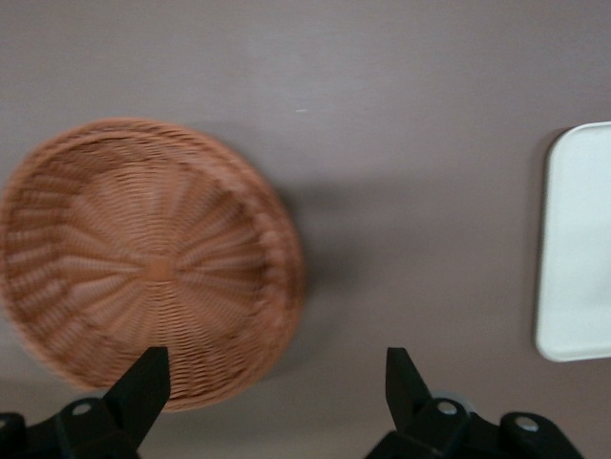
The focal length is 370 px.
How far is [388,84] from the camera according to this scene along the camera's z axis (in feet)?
1.166

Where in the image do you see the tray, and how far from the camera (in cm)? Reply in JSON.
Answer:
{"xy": [578, 240], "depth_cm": 39.6}

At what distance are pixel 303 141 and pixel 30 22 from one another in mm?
269

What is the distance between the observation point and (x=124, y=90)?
1.156ft

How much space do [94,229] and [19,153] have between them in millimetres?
102

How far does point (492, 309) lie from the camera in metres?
0.418

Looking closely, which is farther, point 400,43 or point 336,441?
point 336,441

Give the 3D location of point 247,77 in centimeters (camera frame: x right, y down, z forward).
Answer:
(-5.8, -14.9, 35.2)

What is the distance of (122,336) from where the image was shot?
407mm

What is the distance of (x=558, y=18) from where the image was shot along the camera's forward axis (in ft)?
1.124

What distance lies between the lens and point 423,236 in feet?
1.297

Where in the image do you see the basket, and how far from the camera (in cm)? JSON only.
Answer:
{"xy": [144, 259], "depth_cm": 38.3}

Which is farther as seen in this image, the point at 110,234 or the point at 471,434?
the point at 110,234

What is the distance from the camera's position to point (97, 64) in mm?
346

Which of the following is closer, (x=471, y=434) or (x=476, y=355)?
(x=471, y=434)

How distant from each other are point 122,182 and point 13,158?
0.372 ft

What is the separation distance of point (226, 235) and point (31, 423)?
348 mm

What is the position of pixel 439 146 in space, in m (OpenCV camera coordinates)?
(0.132, -0.088, 0.371)

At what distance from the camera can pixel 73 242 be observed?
0.379 meters
